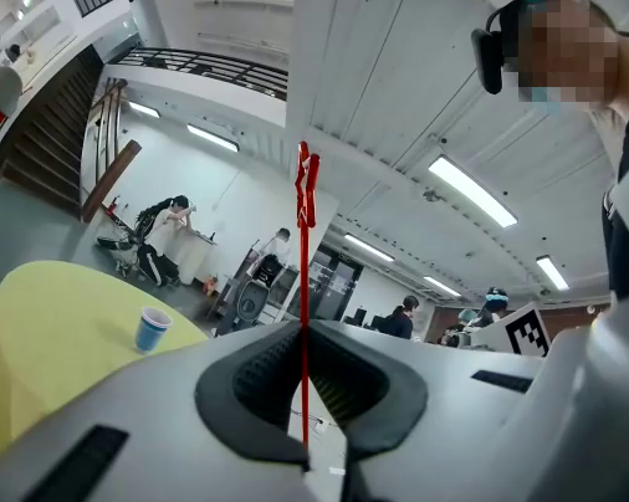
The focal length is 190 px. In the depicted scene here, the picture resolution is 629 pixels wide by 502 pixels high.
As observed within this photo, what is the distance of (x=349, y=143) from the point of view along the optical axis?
202.3cm

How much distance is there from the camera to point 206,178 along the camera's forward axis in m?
2.89

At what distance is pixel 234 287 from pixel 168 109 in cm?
395.5

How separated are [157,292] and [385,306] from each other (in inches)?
202.14

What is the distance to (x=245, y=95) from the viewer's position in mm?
1896

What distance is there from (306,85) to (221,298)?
2732mm

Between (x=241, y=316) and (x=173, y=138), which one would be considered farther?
(x=173, y=138)

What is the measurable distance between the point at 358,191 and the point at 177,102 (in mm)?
3711

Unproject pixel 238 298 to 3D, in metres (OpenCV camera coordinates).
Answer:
(-0.905, 0.589, 2.117)

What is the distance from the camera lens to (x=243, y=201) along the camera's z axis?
294.7 centimetres

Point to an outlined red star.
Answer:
(303, 275)

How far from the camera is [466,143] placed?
1.33 metres

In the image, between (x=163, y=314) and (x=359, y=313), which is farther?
(x=359, y=313)

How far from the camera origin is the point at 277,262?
2.30 meters

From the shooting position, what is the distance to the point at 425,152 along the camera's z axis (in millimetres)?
1654

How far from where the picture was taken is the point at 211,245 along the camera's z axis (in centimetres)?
240.3

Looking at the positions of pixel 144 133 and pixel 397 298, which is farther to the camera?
pixel 397 298

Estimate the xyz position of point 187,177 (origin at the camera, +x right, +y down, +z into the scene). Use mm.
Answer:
(-2350, -1329, 2823)
